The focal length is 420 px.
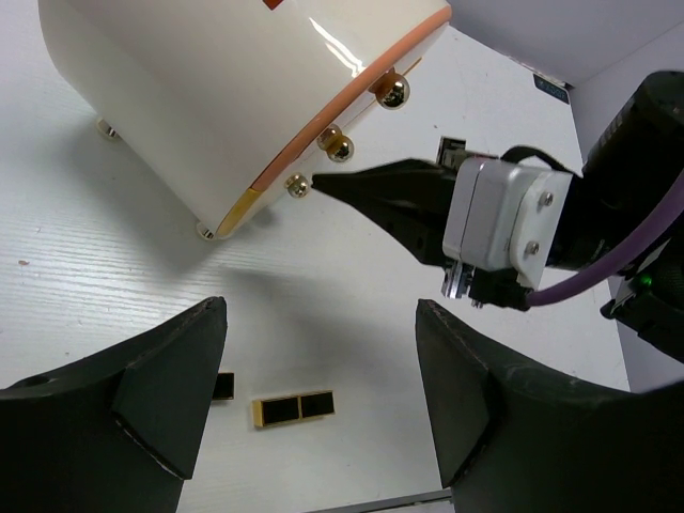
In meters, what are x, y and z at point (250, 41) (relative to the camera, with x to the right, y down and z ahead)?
(-0.042, -0.110, 0.209)

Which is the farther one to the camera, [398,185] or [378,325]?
[378,325]

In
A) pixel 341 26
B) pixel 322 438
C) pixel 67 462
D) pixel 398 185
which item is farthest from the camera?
pixel 322 438

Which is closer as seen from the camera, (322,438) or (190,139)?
(190,139)

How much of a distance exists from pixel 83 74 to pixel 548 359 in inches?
25.19

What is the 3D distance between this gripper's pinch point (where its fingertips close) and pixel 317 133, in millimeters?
108

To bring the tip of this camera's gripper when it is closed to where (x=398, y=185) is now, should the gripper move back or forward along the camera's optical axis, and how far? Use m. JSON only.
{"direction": "forward", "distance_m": 0.097}

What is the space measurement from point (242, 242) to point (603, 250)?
309 mm

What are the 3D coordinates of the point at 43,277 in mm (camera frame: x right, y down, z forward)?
(-233, 13, 333)

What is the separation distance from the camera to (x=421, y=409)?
0.475 m

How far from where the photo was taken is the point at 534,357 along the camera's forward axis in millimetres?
592

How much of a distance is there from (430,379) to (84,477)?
9.0 cm

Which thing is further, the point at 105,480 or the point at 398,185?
the point at 398,185

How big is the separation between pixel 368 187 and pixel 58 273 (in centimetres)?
26.3

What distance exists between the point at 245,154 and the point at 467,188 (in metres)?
0.124

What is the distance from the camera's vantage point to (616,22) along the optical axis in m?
0.747

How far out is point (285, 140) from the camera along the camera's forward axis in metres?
0.218

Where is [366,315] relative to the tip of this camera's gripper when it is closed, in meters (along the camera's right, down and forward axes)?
(0.041, 0.045, 0.323)

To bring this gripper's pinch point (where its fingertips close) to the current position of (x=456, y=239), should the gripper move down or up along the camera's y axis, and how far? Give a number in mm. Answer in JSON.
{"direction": "up", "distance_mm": 25}

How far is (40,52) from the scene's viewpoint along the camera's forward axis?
375mm

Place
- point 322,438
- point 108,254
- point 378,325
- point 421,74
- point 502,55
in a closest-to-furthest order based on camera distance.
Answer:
point 108,254, point 322,438, point 378,325, point 421,74, point 502,55

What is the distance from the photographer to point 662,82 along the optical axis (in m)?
0.197

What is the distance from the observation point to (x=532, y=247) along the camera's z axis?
169 millimetres

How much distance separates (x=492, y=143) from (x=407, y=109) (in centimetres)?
17.4

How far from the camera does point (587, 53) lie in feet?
2.680

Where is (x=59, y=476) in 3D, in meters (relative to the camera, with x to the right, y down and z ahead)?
(-0.043, 0.034, 0.064)

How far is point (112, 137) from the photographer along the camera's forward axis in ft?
1.268
